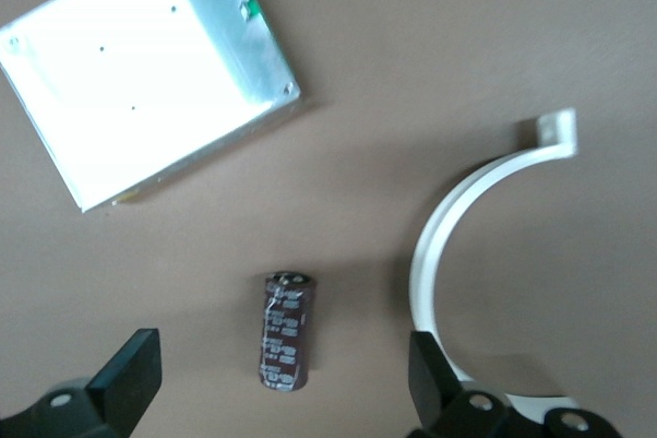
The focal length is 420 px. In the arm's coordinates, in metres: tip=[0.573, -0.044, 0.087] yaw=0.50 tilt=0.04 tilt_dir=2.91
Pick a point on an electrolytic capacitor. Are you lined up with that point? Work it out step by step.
Electrolytic capacitor: pixel (286, 332)
Going straight down, the gripper lands at: (296, 299)
Gap right in the image ~ -0.006 m
Gap up in the image ~ -0.019 m
Image right, in the arm's axes = (cos(yaw), sin(yaw)) = (cos(0.50), sin(0.50)) = (0.878, 0.479)
Image up, in the arm's axes = (-sin(yaw), cos(yaw)) = (-0.479, 0.878)
Move = gap right * image right + gap up * image up = -0.006 * (0.878, 0.479) + (-0.019) * (-0.479, 0.878) = (0.004, -0.020) m
New position = tip + move = (0.573, -0.044) + (0.004, -0.020) = (0.577, -0.064) m
Distance to move = sqrt(0.004**2 + (-0.020)**2) = 0.02040 m
Lined up (within 0.02 m)? 0.02040 >= 0.02, so no
